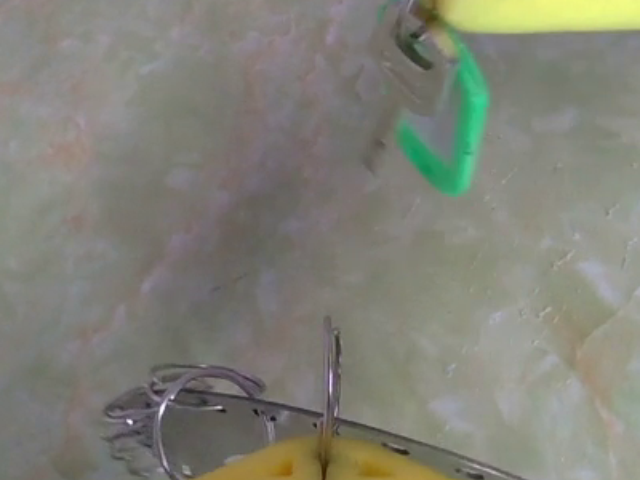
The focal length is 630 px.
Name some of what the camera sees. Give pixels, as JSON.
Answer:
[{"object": "keyring", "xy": [332, 388]}, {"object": "green-headed key", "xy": [448, 124]}]

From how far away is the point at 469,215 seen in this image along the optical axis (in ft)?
0.952

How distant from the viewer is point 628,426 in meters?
0.234

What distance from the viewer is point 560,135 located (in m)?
0.309

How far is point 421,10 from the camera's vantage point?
2.97 inches

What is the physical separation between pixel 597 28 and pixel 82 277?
26.5cm

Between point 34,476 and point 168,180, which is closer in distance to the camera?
point 34,476

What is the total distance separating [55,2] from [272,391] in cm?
31.0

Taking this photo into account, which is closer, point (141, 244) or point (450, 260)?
point (450, 260)

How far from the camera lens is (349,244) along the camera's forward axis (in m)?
0.289

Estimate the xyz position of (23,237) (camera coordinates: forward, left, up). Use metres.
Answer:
(0.311, 0.148, 0.001)

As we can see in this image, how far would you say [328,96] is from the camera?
1.113 feet

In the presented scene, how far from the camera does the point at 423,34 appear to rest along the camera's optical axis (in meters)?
0.077

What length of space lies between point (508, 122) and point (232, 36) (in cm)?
17.0

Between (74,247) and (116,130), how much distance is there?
0.245ft

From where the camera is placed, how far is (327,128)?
12.89 inches

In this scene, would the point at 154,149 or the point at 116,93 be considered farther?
the point at 116,93

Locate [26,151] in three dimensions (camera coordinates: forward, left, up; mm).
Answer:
(342, 161, 49)
